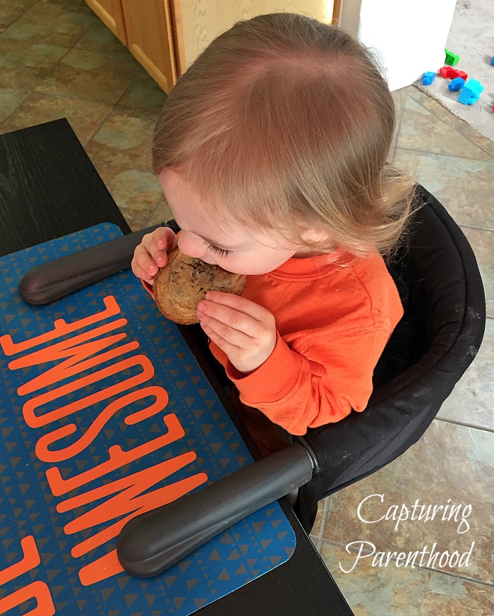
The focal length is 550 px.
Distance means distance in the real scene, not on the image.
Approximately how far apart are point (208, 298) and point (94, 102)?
189cm

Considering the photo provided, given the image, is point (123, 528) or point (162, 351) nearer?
point (123, 528)

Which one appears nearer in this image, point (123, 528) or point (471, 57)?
point (123, 528)

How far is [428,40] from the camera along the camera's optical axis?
2131mm

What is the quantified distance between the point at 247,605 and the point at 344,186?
1.43ft

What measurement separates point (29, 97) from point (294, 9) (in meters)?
1.14

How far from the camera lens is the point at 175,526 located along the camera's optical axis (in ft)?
1.80

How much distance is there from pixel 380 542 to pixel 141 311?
2.54ft

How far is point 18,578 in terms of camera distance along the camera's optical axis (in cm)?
57

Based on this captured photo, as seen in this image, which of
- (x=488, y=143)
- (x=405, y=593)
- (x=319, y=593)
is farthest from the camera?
(x=488, y=143)

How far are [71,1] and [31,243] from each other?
256 cm

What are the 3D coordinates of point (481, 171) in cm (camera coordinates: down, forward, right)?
(-49, 196, 83)

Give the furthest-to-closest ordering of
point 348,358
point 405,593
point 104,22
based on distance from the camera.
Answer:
point 104,22 > point 405,593 > point 348,358

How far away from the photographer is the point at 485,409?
1.39 m

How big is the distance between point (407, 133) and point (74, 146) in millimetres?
1476

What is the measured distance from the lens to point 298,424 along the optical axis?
0.69m

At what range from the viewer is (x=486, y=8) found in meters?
2.64

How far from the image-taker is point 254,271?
67 centimetres

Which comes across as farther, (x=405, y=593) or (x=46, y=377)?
(x=405, y=593)

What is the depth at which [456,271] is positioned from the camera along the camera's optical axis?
734 mm

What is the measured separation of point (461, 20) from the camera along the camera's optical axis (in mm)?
2559

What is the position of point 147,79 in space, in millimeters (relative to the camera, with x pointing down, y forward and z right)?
(-984, 2373, -430)

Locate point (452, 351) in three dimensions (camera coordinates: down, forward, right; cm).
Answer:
(5, 66, 25)
